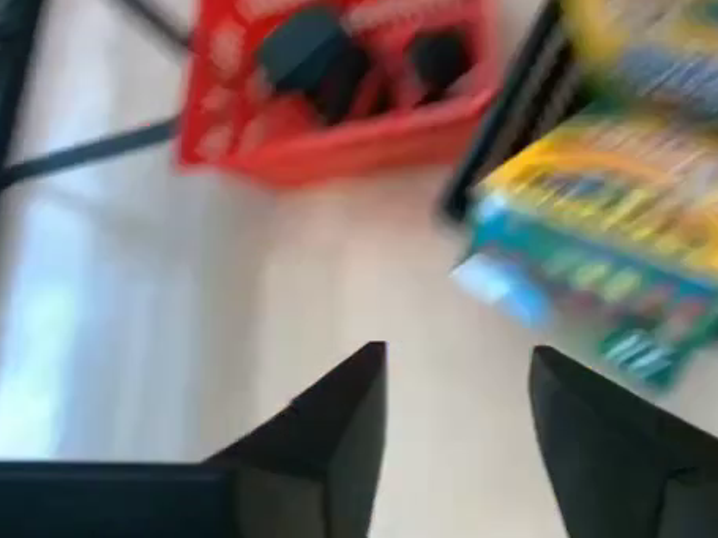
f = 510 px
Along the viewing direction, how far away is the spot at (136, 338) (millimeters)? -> 307
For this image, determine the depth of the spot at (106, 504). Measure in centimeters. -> 3.8
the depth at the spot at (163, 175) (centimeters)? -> 33.7
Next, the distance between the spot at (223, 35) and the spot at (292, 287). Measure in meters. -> 0.142
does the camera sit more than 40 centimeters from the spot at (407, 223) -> No
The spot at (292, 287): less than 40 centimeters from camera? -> Yes
